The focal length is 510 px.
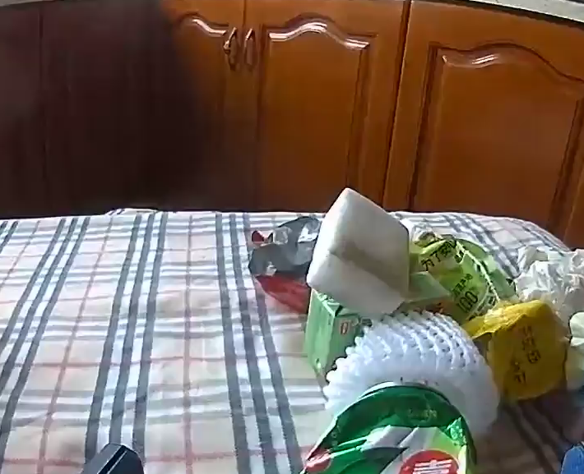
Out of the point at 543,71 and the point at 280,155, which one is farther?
the point at 280,155

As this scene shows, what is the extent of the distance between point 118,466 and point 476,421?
0.588ft

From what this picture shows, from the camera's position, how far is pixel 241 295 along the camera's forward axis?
36.9 centimetres

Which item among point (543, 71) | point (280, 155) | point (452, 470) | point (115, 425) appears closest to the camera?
point (452, 470)

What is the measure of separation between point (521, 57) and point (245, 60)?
0.695m

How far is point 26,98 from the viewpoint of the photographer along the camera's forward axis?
4.161 ft

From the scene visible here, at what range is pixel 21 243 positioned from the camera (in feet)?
1.424

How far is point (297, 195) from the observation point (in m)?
1.248

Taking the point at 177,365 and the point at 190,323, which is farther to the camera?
the point at 190,323

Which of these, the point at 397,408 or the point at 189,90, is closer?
the point at 397,408

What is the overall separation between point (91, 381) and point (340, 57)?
936 millimetres

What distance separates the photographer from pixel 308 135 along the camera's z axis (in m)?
1.171

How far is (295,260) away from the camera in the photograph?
12.94 inches

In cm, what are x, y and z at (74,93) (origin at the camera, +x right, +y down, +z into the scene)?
(-64.9, -43.8, 137.5)

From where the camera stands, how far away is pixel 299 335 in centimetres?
32.9

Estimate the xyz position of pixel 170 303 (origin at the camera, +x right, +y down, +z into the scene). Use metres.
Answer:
(-0.087, 0.046, 0.353)

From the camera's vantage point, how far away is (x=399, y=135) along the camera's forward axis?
1008mm

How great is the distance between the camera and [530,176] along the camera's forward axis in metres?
0.841

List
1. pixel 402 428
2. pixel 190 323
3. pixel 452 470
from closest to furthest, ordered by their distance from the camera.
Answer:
pixel 452 470, pixel 402 428, pixel 190 323

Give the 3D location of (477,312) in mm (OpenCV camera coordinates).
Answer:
(119, 48, 310)

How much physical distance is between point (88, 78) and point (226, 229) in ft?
3.859

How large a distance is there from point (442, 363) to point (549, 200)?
2.418ft

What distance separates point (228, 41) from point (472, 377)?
122.3 centimetres
